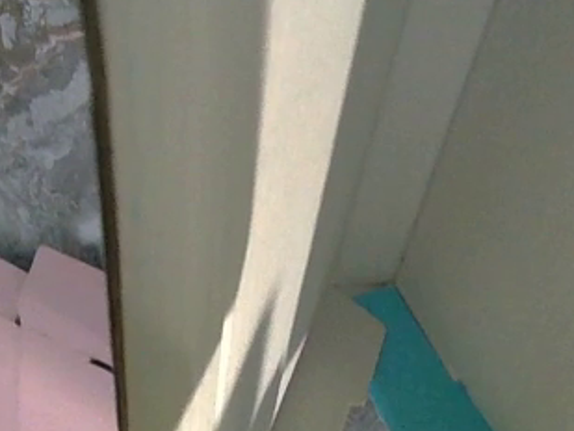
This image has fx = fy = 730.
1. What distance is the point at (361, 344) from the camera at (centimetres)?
Around 23.6 centimetres.
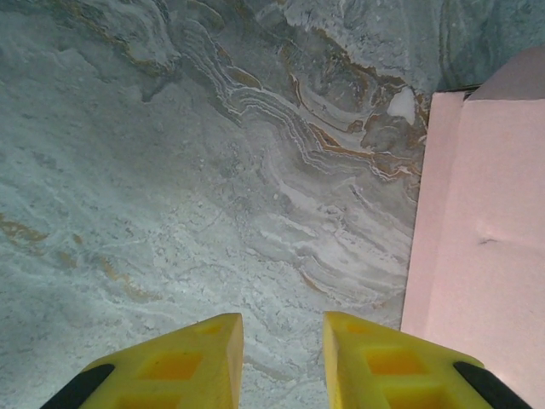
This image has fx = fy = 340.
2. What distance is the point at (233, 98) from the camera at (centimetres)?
Around 14.6 centimetres.
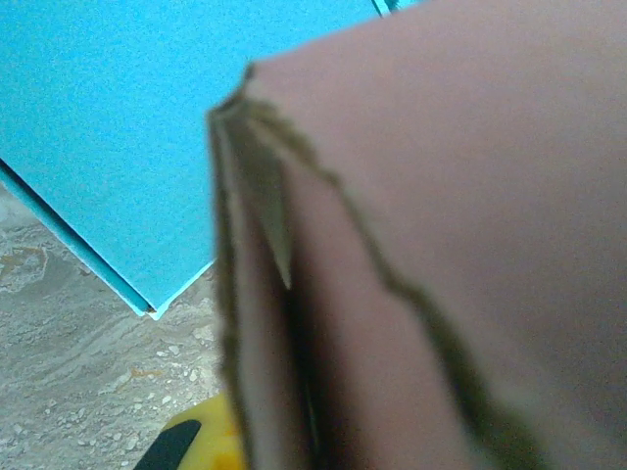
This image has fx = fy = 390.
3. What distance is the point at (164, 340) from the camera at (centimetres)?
Around 18.4 centimetres.
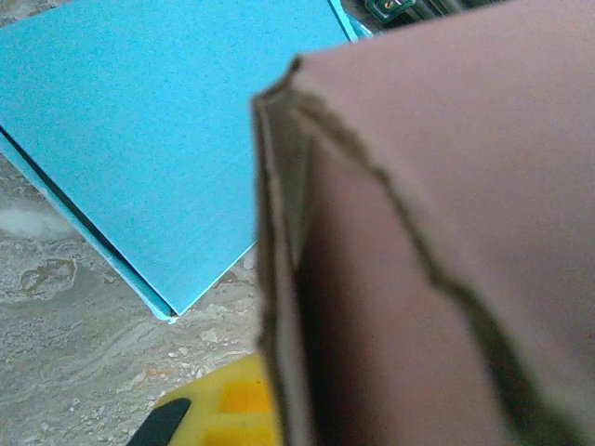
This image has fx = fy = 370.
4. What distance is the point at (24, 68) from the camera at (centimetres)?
Around 13.7 centimetres.
